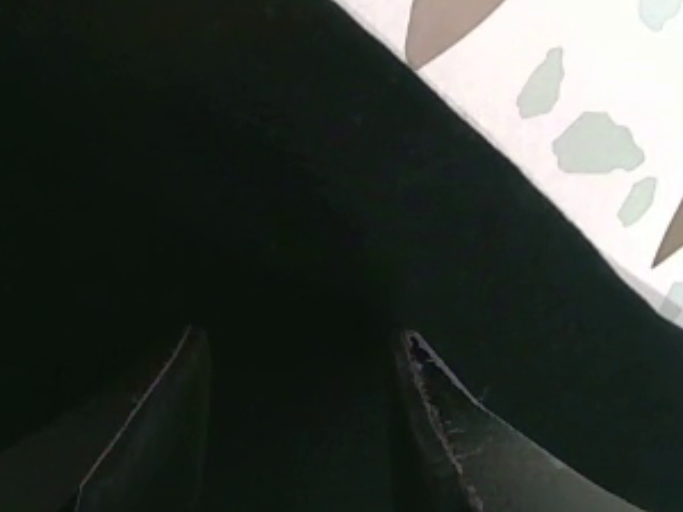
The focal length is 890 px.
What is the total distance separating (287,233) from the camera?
0.15 metres

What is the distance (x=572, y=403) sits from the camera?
18.7cm

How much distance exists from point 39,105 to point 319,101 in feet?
0.14

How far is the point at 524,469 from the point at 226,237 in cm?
7.3

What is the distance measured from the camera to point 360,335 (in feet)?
0.54

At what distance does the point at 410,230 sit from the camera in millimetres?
159

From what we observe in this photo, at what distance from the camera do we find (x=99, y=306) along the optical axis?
0.14m

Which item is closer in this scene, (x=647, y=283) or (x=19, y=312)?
(x=19, y=312)

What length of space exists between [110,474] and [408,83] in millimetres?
87

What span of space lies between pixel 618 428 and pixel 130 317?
11.0cm

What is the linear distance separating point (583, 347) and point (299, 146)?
77 mm

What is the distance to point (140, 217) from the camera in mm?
140

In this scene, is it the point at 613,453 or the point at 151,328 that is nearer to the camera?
the point at 151,328

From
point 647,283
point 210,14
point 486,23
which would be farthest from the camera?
point 647,283

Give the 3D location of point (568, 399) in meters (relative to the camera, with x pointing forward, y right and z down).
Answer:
(0.186, 0.047, 0.030)

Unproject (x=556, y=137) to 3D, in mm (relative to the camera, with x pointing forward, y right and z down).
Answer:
(171, 42, -23)

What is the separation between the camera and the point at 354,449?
172 millimetres

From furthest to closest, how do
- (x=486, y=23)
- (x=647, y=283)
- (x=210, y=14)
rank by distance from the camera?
(x=647, y=283) > (x=486, y=23) > (x=210, y=14)

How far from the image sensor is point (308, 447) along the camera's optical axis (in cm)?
16.7

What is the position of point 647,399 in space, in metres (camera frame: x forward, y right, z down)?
(0.194, 0.066, 0.031)

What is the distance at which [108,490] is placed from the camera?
84 millimetres

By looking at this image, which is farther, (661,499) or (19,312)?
(661,499)

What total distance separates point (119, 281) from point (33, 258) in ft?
0.05
